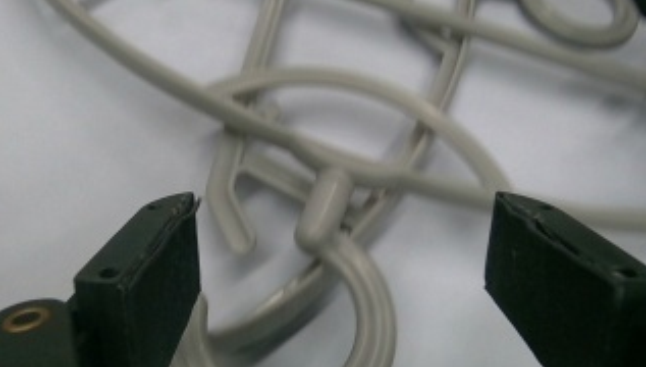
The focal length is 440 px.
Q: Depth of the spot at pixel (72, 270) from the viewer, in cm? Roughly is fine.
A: 15
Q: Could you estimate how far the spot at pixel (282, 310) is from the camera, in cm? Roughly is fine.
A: 14
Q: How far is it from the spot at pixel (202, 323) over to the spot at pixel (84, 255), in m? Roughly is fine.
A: 0.05
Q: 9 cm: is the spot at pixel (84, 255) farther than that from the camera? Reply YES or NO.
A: YES
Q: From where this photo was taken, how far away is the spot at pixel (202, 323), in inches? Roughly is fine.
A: 6
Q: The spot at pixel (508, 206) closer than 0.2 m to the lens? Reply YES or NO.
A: YES
